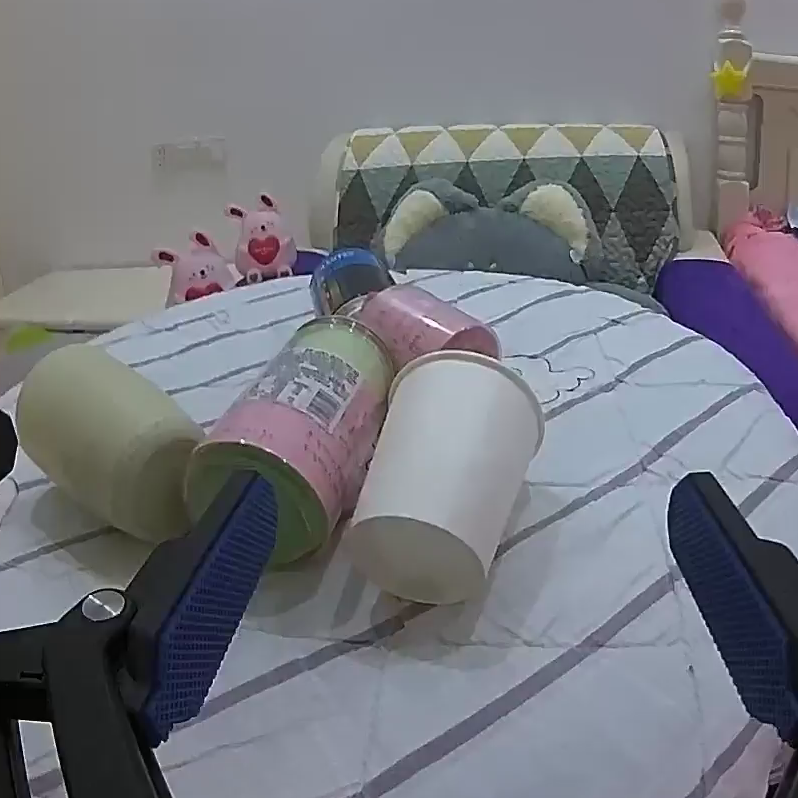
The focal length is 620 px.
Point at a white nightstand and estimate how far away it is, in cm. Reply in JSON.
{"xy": [89, 300], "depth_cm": 134.7}
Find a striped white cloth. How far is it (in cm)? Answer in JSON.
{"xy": [533, 756], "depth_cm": 15.2}
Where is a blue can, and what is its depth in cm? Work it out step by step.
Pixel: (350, 273)
Edges: (311, 294), (381, 258)
Size in pixels = sqrt((381 - 311)^2 + (294 - 258)^2) = 79 px
Physical size: about 5.7 cm
Depth = focal length * physical size / size in pixels = 620 * 5.7 / 79 = 44.7 cm
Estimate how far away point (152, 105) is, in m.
1.38
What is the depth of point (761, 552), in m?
0.08
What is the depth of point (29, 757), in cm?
13.2
